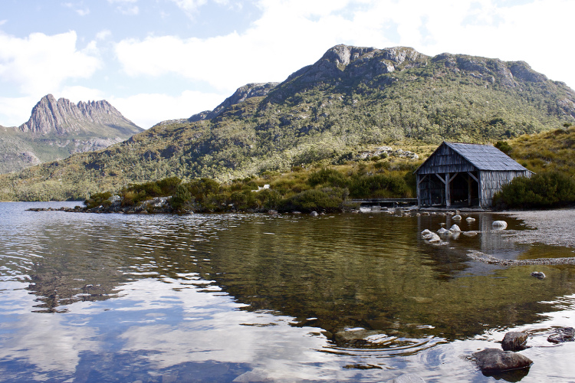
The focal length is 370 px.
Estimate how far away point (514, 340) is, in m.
4.555
